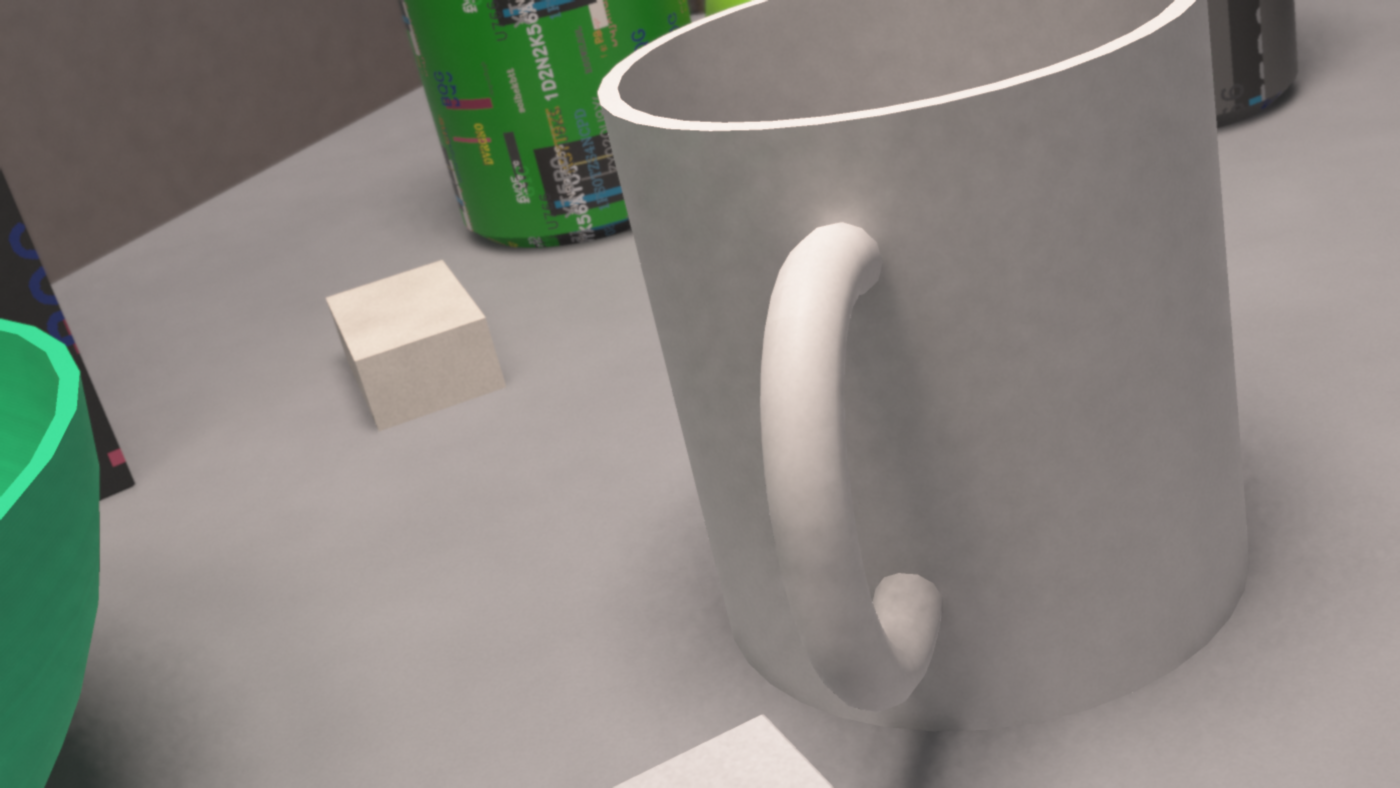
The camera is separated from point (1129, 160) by 0.200 m.
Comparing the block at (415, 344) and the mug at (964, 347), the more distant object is the block.
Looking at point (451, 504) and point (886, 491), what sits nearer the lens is point (886, 491).
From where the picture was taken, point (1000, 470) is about 0.211 m away.
